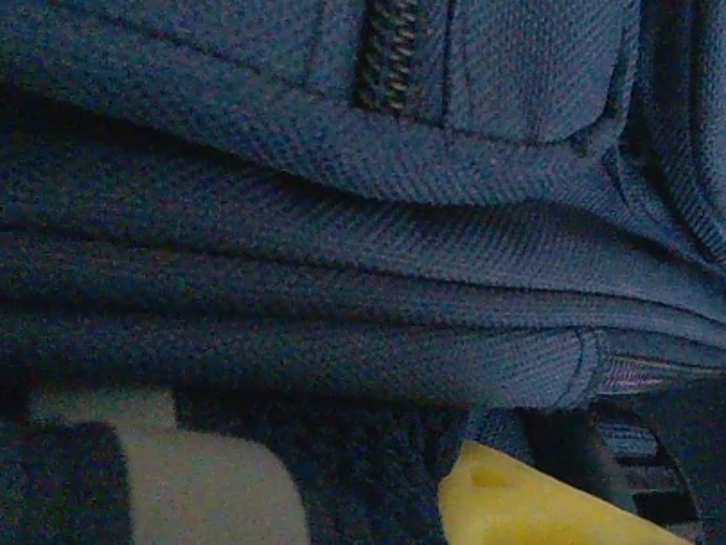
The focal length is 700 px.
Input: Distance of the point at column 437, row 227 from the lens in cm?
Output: Around 8.3 cm.
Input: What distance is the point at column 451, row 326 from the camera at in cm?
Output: Around 8.7 cm.
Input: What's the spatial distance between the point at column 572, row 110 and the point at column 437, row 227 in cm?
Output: Around 2.3 cm.
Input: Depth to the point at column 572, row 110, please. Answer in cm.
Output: Around 8.5 cm.
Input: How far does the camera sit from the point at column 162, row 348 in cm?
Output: Around 7.0 cm.
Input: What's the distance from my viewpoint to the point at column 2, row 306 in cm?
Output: Around 6.6 cm.
